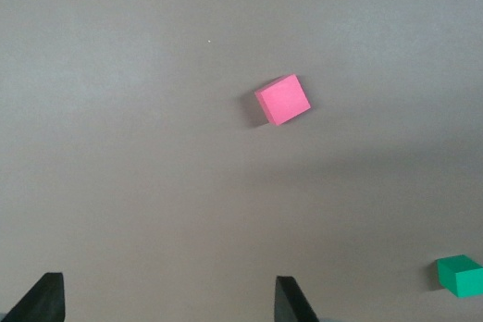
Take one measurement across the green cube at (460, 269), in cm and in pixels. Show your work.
Real span ≈ 7.1 cm
Opposite edges: (458, 255), (466, 296)
Span in the image = sqrt((466 - 458)^2 + (296 - 255)^2) = 42 px
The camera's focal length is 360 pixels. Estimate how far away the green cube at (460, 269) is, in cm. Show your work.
Distance from the camera = focal length * real span / span in the image = 360 * 7.1 / 42 = 60.9 cm
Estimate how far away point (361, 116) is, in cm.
61.4
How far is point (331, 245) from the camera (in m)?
0.66
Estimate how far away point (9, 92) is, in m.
0.62
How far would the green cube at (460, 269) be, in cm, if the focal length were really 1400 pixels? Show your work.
Distance from the camera = focal length * real span / span in the image = 1400 * 7.1 / 42 = 236.7 cm
